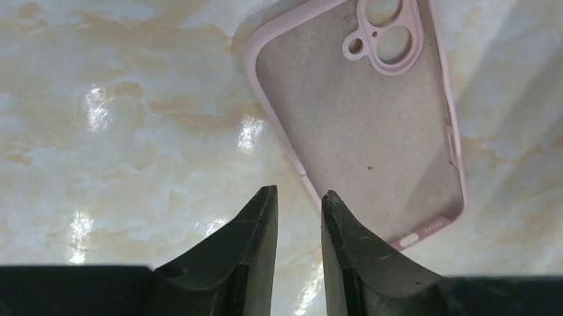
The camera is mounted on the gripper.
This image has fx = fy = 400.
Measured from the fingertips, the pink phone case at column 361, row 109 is 5.6 cm away.
